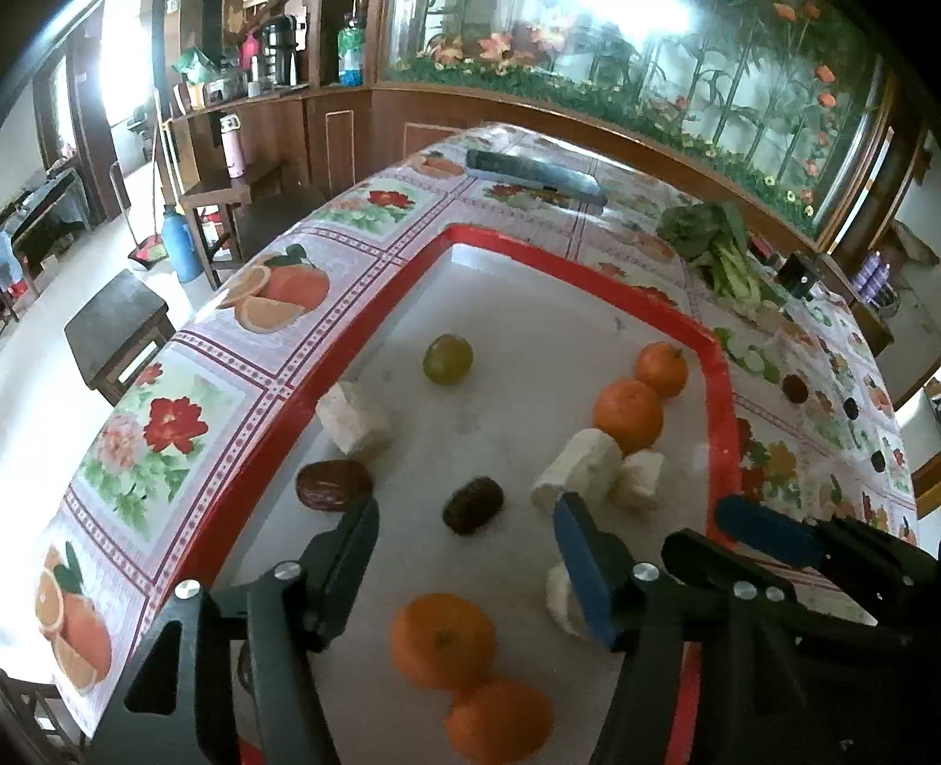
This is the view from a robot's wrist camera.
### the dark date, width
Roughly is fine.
3 cm

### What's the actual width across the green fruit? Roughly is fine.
2 cm

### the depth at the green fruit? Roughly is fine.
17 cm

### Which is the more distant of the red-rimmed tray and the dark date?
the red-rimmed tray

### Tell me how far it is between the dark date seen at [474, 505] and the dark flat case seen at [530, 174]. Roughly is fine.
37 cm

